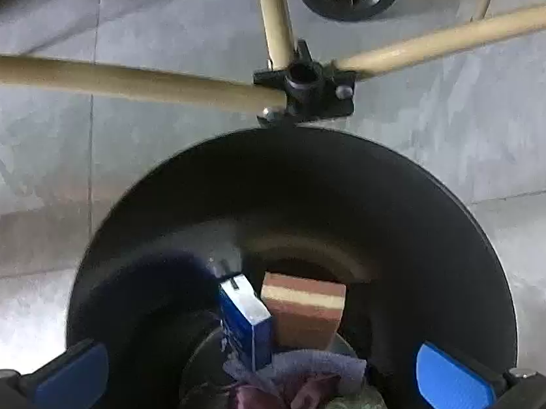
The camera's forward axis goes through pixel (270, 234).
1. pos of the striped sponge relative to cam, x right, y up, z backward, in centimeters
(3.4, -6.8, -39.8)
